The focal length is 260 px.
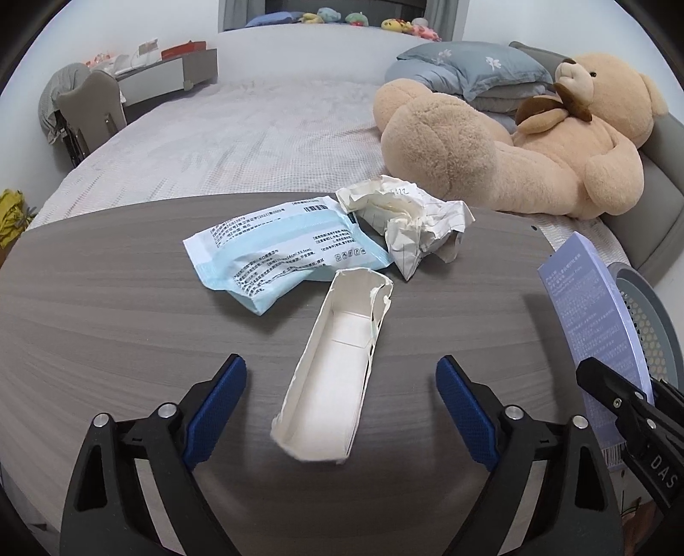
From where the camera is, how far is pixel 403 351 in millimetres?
138

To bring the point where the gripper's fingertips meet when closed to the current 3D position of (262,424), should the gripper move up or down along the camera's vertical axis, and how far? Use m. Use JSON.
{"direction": "down", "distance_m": 0.030}

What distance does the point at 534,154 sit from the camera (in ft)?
1.314

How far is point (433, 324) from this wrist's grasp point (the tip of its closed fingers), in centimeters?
5.9

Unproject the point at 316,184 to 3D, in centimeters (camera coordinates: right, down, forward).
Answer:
(-4.3, -16.6, 40.5)

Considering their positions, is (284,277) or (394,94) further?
(394,94)

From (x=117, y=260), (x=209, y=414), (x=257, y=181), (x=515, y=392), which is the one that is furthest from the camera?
(x=257, y=181)

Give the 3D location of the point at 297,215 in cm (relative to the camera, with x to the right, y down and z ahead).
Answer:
(-2.7, -4.1, 14.9)

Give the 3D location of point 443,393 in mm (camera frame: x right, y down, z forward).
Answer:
(45, 48, 105)

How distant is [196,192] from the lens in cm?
37.5

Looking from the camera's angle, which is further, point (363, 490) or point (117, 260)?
point (117, 260)

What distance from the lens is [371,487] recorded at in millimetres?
93

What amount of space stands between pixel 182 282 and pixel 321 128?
59.8 centimetres

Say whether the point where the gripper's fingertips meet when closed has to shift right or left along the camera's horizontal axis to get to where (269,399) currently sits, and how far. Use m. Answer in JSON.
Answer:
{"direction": "left", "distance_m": 0.035}

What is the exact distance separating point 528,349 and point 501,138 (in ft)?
2.241

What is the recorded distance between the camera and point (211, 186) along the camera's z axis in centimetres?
38.5

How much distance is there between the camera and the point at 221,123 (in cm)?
60.0

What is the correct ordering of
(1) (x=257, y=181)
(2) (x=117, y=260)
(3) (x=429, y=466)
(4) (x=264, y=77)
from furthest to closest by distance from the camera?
1. (4) (x=264, y=77)
2. (1) (x=257, y=181)
3. (2) (x=117, y=260)
4. (3) (x=429, y=466)

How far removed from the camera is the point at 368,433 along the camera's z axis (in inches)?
4.31

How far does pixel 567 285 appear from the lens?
120mm

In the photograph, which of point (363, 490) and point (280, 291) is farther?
point (280, 291)

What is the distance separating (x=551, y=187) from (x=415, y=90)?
36.6 centimetres

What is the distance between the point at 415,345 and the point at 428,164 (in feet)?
0.844

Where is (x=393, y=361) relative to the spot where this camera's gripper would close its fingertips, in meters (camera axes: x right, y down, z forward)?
(0.027, 0.005, 0.003)

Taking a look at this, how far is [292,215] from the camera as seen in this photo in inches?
5.84

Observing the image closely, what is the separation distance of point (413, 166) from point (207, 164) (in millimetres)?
397

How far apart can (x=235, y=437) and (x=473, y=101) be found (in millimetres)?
1165
